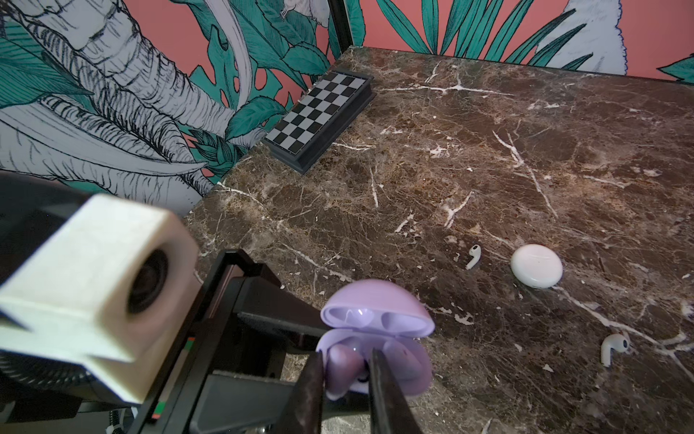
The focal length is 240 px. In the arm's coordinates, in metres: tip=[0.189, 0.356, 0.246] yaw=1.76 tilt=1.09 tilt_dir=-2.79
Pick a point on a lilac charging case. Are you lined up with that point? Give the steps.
Lilac charging case: pixel (375, 311)
Spot straight below the gripper: (342, 364)
Gap right in the image ≈ 0.015 m
Gap up in the image ≈ 0.018 m
Image right, in the arm's axes = (cos(yaw), sin(yaw)) = (cos(1.76), sin(1.76)) = (-0.188, 0.982)
Image up, in the arm's axes = (-sin(yaw), cos(yaw)) = (-0.982, -0.188)
Move = gap right · image right + gap up · image up = 0.015 · (-0.188, 0.982) + 0.018 · (-0.982, -0.188) = (-0.020, 0.011) m
New position = tip + move = (0.189, 0.356) + (-0.020, 0.011) = (0.169, 0.367) m
Length of the move = √((-0.020)² + 0.011²) = 0.023 m
Lined up (within 0.02 m)? 0.023 ≥ 0.02, so no
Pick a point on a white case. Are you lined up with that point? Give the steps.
White case: pixel (535, 266)
Spot straight below the gripper: (342, 364)
Gap right in the image ≈ 0.172 m
Gap up in the image ≈ 0.108 m
Image right, in the arm's axes = (cos(yaw), sin(yaw)) = (cos(1.76), sin(1.76)) = (-0.188, 0.982)
Image up, in the arm's axes = (-sin(yaw), cos(yaw)) = (-0.982, -0.188)
Move = gap right · image right + gap up · image up = 0.172 · (-0.188, 0.982) + 0.108 · (-0.982, -0.188) = (-0.138, 0.149) m
New position = tip + move = (0.189, 0.356) + (-0.138, 0.149) = (0.051, 0.505) m
Length of the move = √((-0.138)² + 0.149²) = 0.203 m
Lined up (within 0.02 m)? 0.203 ≥ 0.02, so no
